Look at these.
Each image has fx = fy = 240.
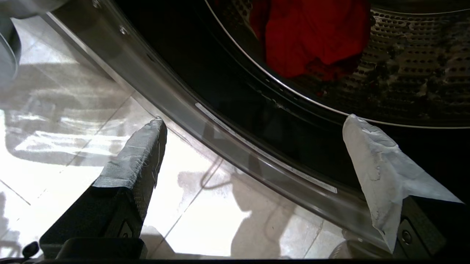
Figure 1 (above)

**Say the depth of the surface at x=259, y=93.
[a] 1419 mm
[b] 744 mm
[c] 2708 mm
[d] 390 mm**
[d] 390 mm

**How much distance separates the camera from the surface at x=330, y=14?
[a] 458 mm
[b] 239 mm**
[a] 458 mm

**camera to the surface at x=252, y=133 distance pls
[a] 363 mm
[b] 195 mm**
[a] 363 mm

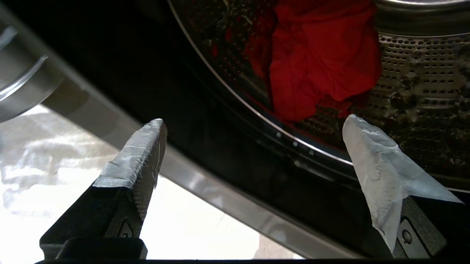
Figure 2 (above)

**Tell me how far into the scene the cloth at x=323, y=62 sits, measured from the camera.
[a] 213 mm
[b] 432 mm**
[b] 432 mm

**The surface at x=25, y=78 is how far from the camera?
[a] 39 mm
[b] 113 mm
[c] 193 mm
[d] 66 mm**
[c] 193 mm

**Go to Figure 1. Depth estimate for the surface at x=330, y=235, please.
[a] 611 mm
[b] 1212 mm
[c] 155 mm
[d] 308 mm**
[a] 611 mm

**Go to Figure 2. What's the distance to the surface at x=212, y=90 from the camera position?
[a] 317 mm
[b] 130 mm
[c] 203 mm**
[a] 317 mm

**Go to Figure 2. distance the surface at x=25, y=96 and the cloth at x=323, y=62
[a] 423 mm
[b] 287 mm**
[a] 423 mm

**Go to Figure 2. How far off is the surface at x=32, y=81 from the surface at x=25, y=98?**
19 mm.

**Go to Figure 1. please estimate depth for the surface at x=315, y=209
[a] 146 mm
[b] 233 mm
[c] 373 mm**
[c] 373 mm

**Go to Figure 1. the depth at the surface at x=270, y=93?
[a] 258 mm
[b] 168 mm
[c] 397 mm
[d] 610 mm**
[c] 397 mm

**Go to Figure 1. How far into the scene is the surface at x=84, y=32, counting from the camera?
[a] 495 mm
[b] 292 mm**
[b] 292 mm

